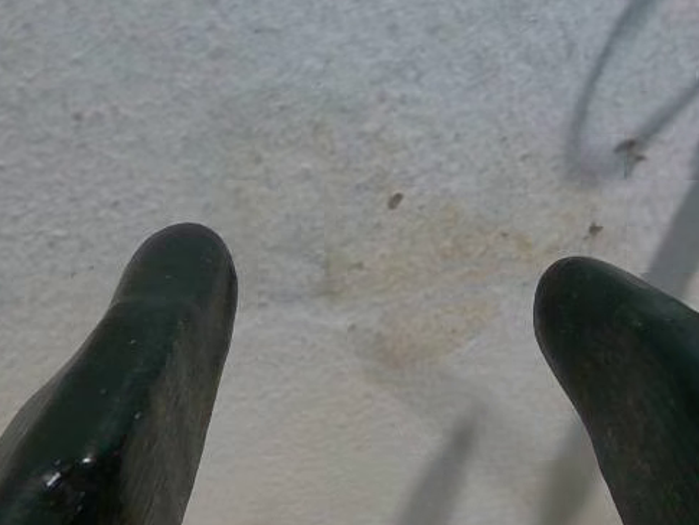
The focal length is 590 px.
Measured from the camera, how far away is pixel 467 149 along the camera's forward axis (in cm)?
14.1

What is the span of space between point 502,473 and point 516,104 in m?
0.152

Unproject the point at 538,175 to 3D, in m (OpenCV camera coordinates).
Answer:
(0.049, -0.023, 0.152)

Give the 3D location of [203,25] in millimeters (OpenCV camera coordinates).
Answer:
(-27, -44, 107)

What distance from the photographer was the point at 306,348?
0.164m

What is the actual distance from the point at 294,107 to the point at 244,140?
1.3cm

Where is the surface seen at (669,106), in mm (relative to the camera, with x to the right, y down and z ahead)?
(84, -41, 151)

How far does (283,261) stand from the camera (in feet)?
0.473

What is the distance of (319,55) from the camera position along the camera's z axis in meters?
0.117

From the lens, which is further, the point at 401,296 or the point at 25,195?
the point at 401,296

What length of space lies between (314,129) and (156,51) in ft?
0.116

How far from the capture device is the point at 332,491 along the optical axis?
0.208 m

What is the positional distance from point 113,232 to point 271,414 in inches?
3.03

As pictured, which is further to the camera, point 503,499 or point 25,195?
point 503,499

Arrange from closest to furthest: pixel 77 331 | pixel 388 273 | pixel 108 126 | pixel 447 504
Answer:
pixel 108 126, pixel 77 331, pixel 388 273, pixel 447 504

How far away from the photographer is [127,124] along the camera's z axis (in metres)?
0.113

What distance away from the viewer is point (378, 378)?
0.180 metres

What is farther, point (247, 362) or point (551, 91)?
point (247, 362)

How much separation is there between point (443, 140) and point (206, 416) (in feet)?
0.276

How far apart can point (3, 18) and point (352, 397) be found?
0.435 feet

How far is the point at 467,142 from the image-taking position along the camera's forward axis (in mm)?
140

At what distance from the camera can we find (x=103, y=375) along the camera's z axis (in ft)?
0.206

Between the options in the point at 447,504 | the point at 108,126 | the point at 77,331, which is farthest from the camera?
the point at 447,504
